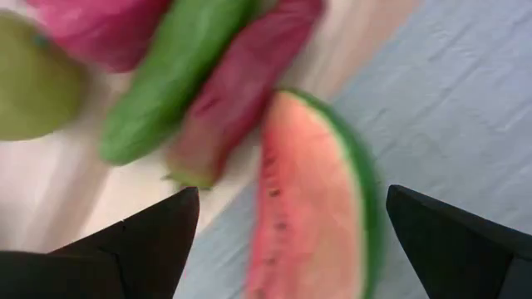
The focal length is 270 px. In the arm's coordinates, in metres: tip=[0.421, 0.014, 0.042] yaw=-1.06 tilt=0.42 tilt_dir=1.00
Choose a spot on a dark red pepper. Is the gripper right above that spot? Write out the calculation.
Dark red pepper: pixel (241, 91)
Spot straight below the gripper: (296, 194)
Error right in the image ≈ -0.027 m
Error up in the image ≈ 0.050 m
Image right, in the arm's axes = (cos(yaw), sin(yaw)) = (cos(-1.06), sin(-1.06)) = (0.489, -0.872)
Image up, in the arm's axes = (-sin(yaw), cos(yaw)) = (0.872, 0.489)
Move = error right × image right + error up × image up = -0.027 × (0.489, -0.872) + 0.050 × (0.872, 0.489) = (0.030, 0.048) m
Target = tip + move = (0.421, 0.014) + (0.030, 0.048) = (0.451, 0.062) m
Length of the move = √(0.030² + 0.048²) = 0.057 m
Lined up (within 0.02 m)? 0.057 ≥ 0.02, so no
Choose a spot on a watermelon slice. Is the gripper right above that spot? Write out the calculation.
Watermelon slice: pixel (316, 199)
Spot straight below the gripper: (296, 194)
Error right in the image ≈ 0.008 m
Error up in the image ≈ -0.001 m
Image right, in the arm's axes = (cos(yaw), sin(yaw)) = (cos(-1.06), sin(-1.06)) = (0.489, -0.872)
Image up, in the arm's axes = (-sin(yaw), cos(yaw)) = (0.872, 0.489)
Move = error right × image right + error up × image up = 0.008 × (0.489, -0.872) + (-0.001) × (0.872, 0.489) = (0.003, -0.007) m
Target = tip + move = (0.421, 0.014) + (0.003, -0.007) = (0.424, 0.007) m
Length of the move = √(0.003² + (-0.007)²) = 0.008 m
Lined up (within 0.02 m)? 0.008 < 0.02, so yes
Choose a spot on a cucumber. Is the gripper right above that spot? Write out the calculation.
Cucumber: pixel (174, 83)
Spot straight below the gripper: (296, 194)
Error right in the image ≈ -0.064 m
Error up in the image ≈ 0.056 m
Image right, in the arm's axes = (cos(yaw), sin(yaw)) = (cos(-1.06), sin(-1.06)) = (0.489, -0.872)
Image up, in the arm's axes = (-sin(yaw), cos(yaw)) = (0.872, 0.489)
Move = error right × image right + error up × image up = -0.064 × (0.489, -0.872) + 0.056 × (0.872, 0.489) = (0.018, 0.083) m
Target = tip + move = (0.421, 0.014) + (0.018, 0.083) = (0.439, 0.097) m
Length of the move = √(0.018² + 0.083²) = 0.085 m
Lined up (within 0.02 m)? 0.085 ≥ 0.02, so no
